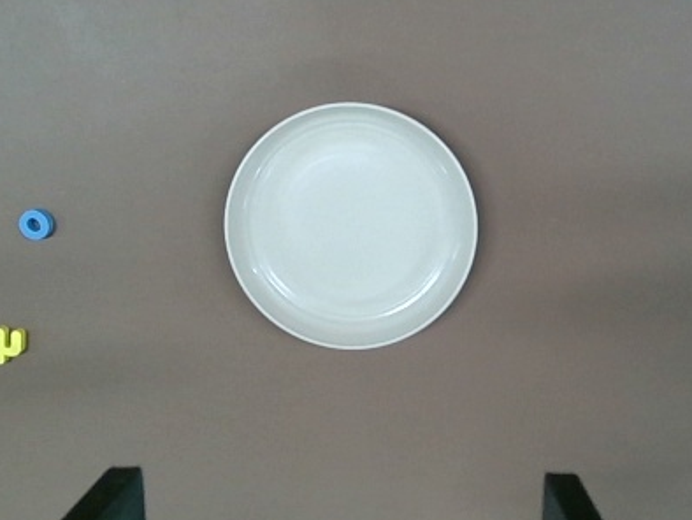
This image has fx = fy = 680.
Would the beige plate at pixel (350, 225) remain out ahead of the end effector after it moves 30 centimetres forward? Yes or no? yes
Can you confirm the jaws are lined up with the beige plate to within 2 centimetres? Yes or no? no
